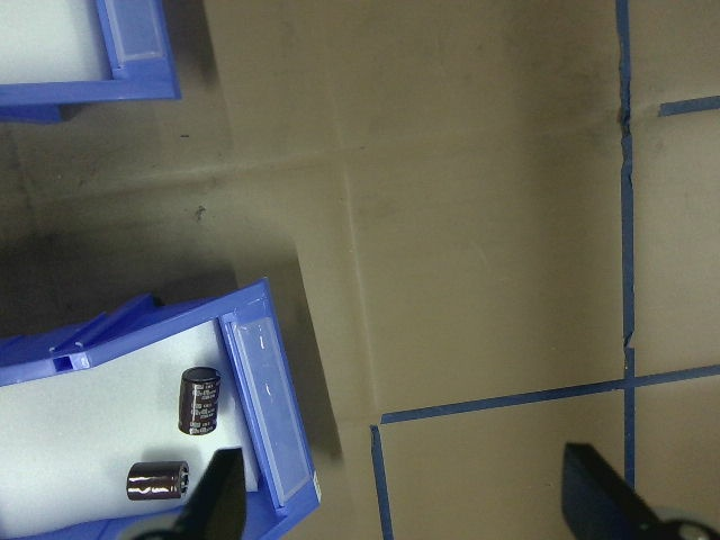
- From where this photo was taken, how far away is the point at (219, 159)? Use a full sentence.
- The estimated depth of the point at (219, 159) from the camera is 416 mm.
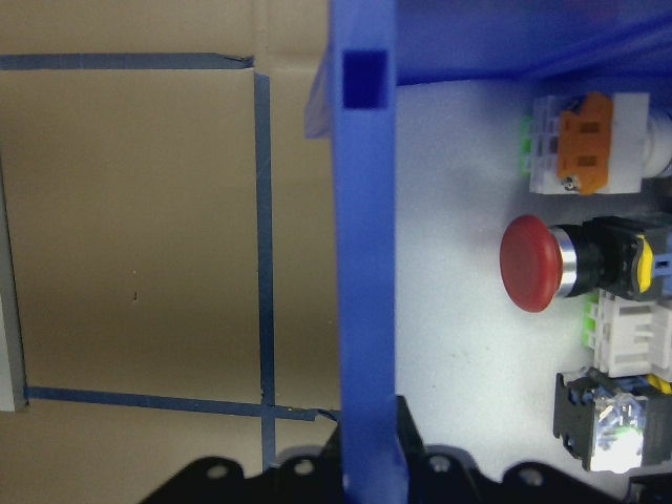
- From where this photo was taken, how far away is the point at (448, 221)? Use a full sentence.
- The estimated depth of the point at (448, 221) from the camera is 268 mm.
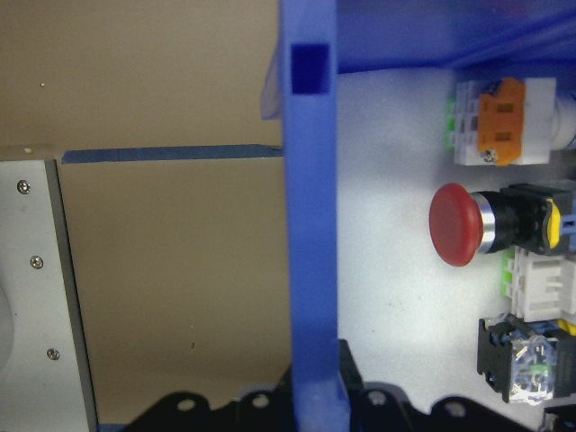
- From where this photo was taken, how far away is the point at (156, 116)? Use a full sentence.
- The estimated depth of the point at (156, 116) from the camera is 311 mm.
